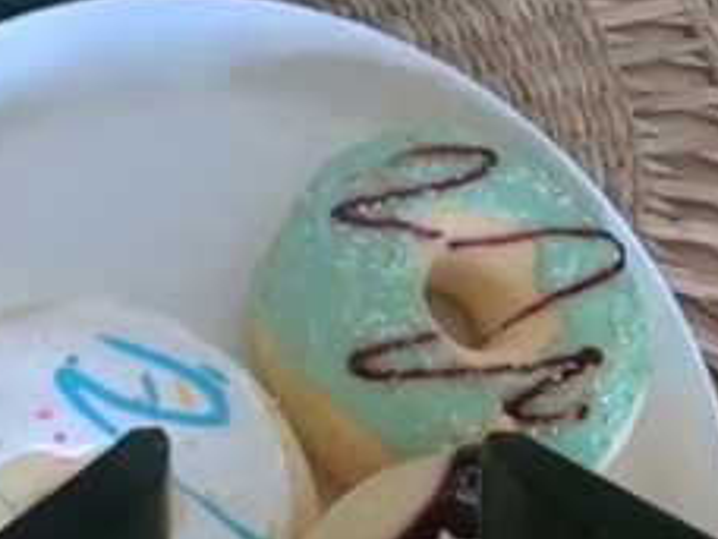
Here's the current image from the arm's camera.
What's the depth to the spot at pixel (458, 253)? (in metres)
0.209 metres
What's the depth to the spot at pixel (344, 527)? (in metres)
0.150 metres
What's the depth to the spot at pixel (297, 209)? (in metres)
0.202 metres
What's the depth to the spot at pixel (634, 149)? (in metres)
0.281 metres
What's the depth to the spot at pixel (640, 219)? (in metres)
0.271 metres
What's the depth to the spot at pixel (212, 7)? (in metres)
0.220 metres
